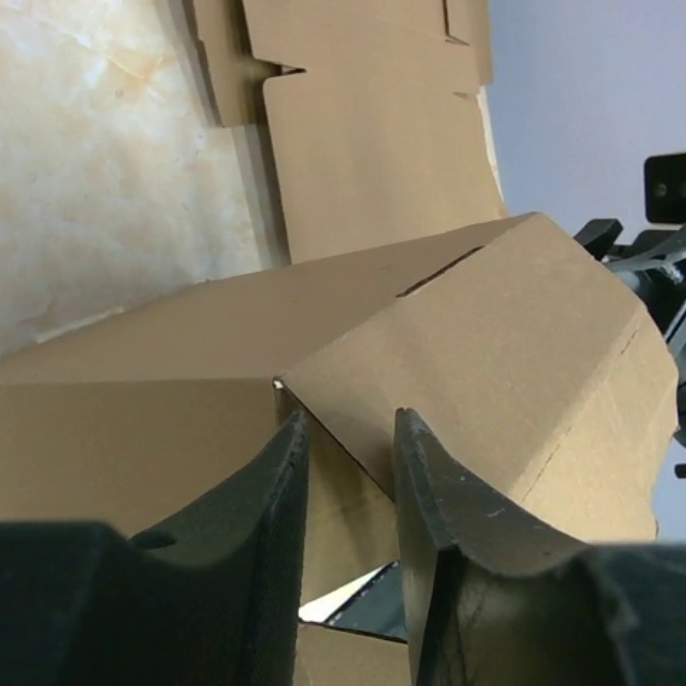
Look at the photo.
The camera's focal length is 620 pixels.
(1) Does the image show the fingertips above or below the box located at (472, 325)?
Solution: below
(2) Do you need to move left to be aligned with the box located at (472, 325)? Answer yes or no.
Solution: no
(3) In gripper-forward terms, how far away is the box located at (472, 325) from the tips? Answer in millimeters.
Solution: 61
